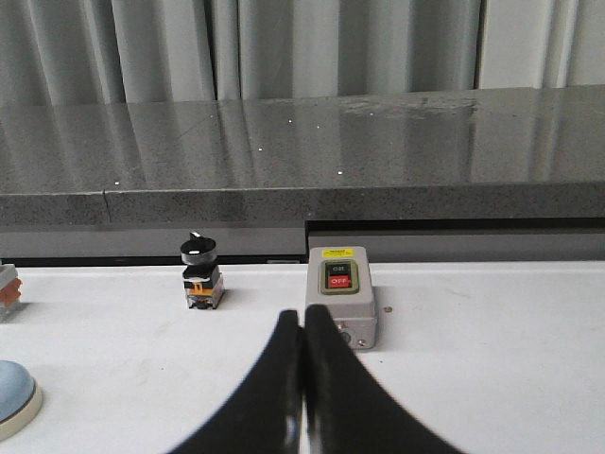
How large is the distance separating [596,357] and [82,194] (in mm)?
516

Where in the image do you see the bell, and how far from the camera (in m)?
[14, 397], 0.336 m

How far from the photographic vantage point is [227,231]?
0.539 meters

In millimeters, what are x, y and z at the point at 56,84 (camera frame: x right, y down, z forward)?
(-574, -310, 1110)

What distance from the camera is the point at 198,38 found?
103.2 cm

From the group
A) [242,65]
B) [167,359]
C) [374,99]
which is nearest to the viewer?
[167,359]

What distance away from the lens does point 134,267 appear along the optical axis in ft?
1.811

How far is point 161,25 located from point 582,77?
0.930 meters

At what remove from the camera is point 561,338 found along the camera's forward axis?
399 mm

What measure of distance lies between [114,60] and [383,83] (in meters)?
0.626

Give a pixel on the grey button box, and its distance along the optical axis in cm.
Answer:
(340,295), 38.8 cm

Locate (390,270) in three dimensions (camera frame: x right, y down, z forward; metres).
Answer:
(0.101, 0.061, 0.514)

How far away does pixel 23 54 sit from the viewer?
1.110 m

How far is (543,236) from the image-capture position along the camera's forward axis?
1.667 feet

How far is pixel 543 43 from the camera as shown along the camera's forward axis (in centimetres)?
96.4

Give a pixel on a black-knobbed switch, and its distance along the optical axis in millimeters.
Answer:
(199,272), 448 millimeters

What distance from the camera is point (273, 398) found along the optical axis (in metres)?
0.074

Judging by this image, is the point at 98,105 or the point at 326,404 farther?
the point at 98,105

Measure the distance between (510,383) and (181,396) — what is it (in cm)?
25.0

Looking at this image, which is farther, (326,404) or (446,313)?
(446,313)
